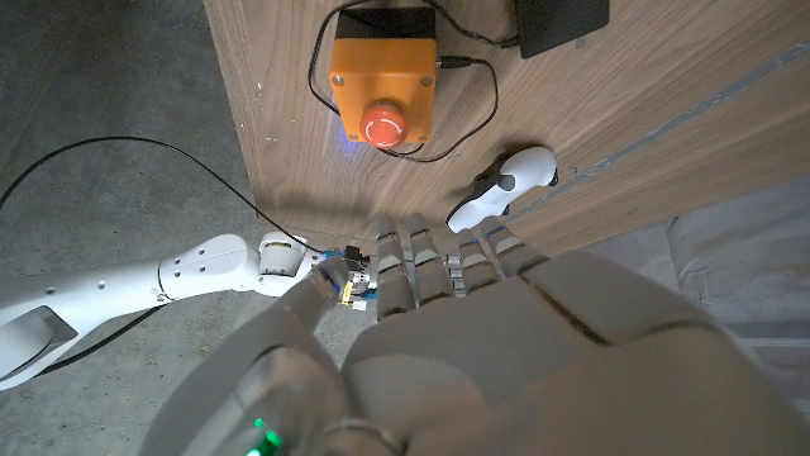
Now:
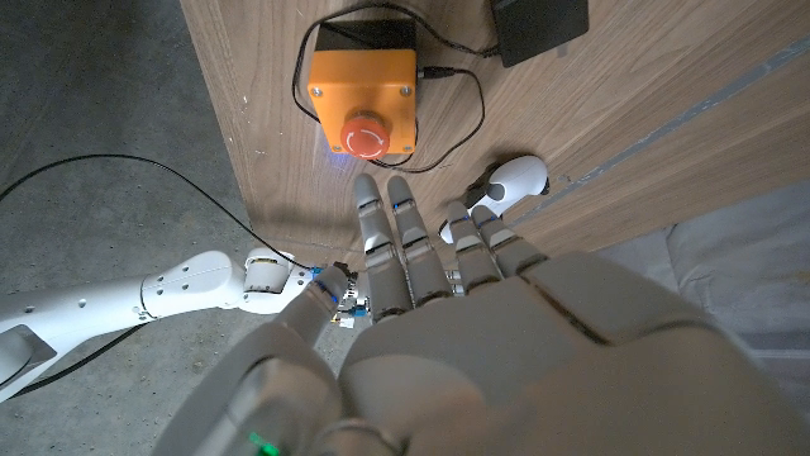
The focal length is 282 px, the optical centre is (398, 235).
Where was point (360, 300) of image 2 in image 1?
[371, 284]
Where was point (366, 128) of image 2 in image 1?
[386, 117]
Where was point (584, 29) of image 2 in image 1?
[604, 21]
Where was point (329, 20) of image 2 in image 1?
[349, 8]
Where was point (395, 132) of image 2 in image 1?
[414, 122]
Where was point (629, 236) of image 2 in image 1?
[631, 227]
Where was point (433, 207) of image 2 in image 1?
[440, 195]
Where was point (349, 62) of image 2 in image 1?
[371, 51]
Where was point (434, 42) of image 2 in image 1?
[453, 31]
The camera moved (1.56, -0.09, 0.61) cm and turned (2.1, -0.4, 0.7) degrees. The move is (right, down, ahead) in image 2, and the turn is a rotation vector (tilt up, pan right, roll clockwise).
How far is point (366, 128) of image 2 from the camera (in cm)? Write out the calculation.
Same point in image 1: (386, 117)
Lens distortion: small, but non-square pixels can throw off triangulation
Depth ≈ 21.2 cm
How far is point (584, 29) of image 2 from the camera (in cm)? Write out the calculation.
Same point in image 1: (604, 21)
Lens distortion: small, but non-square pixels can throw off triangulation
Depth ≈ 19.4 cm
